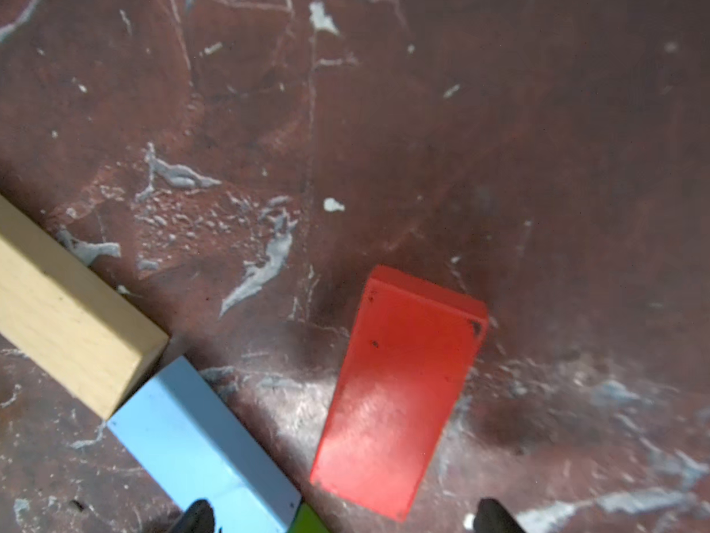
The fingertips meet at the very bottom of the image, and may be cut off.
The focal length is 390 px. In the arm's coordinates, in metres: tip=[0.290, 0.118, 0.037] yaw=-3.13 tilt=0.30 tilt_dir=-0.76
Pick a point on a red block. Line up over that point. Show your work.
Red block: pixel (397, 394)
Where the gripper would land: (356, 477)
Gap right in the image ≈ 0.010 m
Gap up in the image ≈ 0.026 m
Image right, in the arm's axes = (cos(yaw), sin(yaw)) = (cos(-3.13), sin(-3.13)) = (-1.000, -0.012)
Image up, in the arm's axes = (-sin(yaw), cos(yaw)) = (0.012, -1.000)
Move = gap right × image right + gap up × image up = 0.010 × (-1.000, -0.012) + 0.026 × (0.012, -1.000) = (-0.010, -0.026) m
Target = tip + move = (0.290, 0.118) + (-0.010, -0.026) = (0.280, 0.092) m
Length of the move = √((-0.010)² + (-0.026)²) = 0.028 m
Lined up before moving (within 0.02 m)? 0.028 ≥ 0.02, so no
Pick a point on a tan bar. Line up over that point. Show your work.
Tan bar: pixel (19, 281)
Where the gripper would land: (356, 477)
Gap right in the image ≈ -0.102 m
Gap up in the image ≈ 0.047 m
Image right, in the arm's axes = (cos(yaw), sin(yaw)) = (cos(-3.13), sin(-3.13)) = (-1.000, -0.012)
Image up, in the arm's axes = (-sin(yaw), cos(yaw)) = (0.012, -1.000)
Move = gap right × image right + gap up × image up = -0.102 × (-1.000, -0.012) + 0.047 × (0.012, -1.000) = (0.103, -0.046) m
Target = tip + move = (0.290, 0.118) + (0.103, -0.046) = (0.393, 0.072) m
Length of the move = √(0.103² + (-0.046)²) = 0.113 m
Lined up before moving (within 0.02 m)? 0.113 ≥ 0.02, so no
